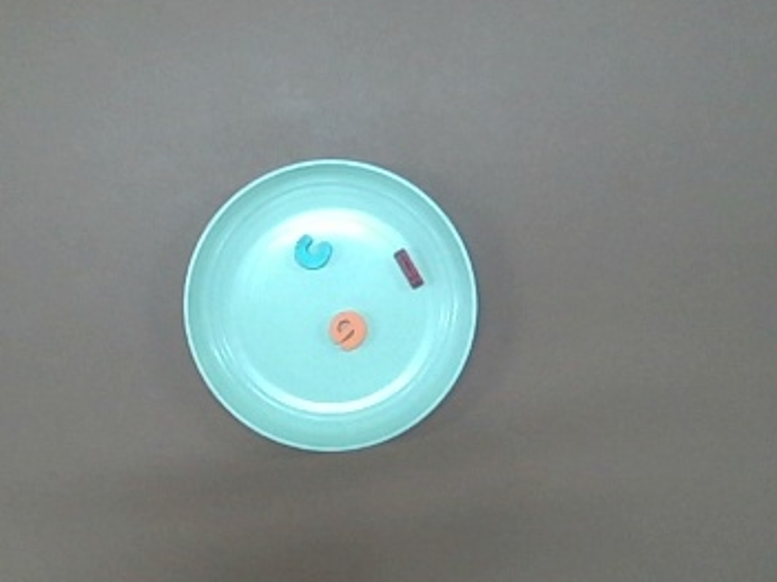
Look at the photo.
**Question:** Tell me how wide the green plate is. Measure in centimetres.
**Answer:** 19.8 centimeters

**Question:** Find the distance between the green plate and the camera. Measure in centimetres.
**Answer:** 59.5 centimeters

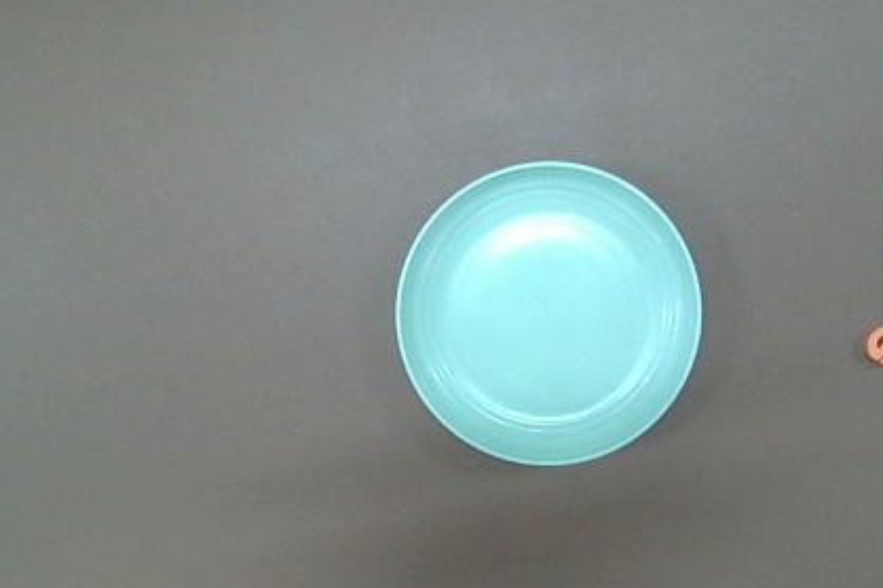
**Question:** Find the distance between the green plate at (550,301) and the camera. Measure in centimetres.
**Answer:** 54.7 centimeters

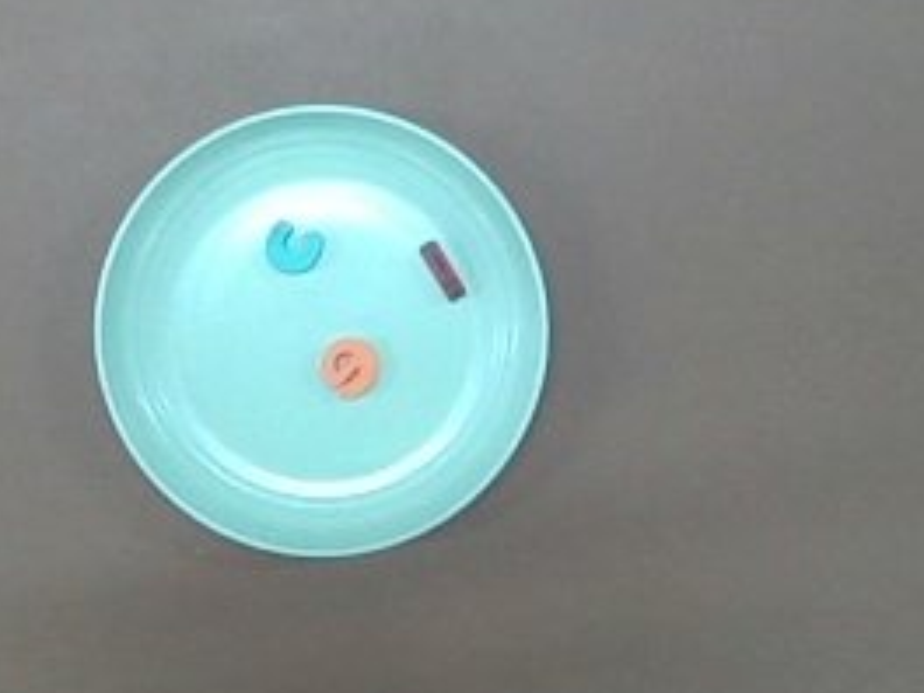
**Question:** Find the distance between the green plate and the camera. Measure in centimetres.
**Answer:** 61.0 centimeters

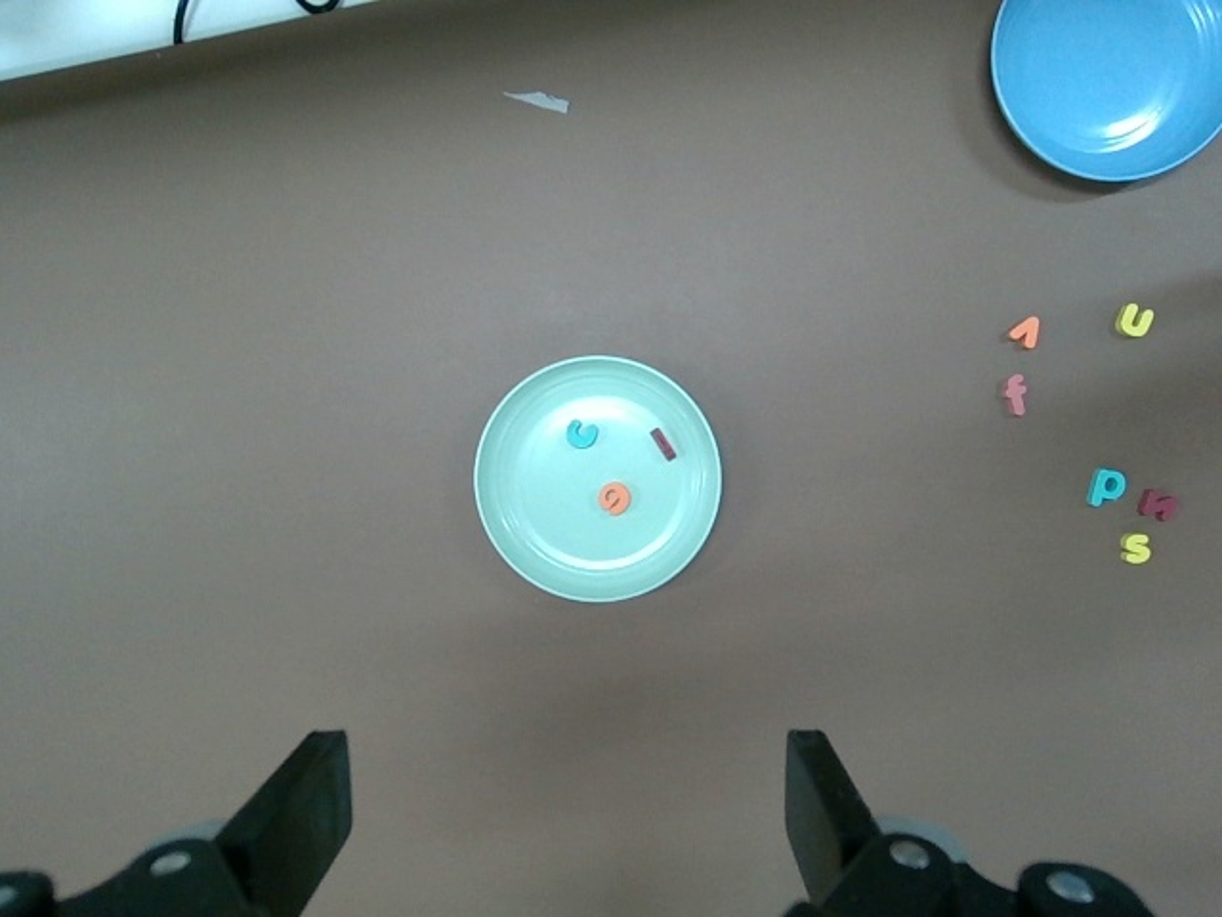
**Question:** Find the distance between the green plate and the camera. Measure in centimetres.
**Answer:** 60.7 centimeters

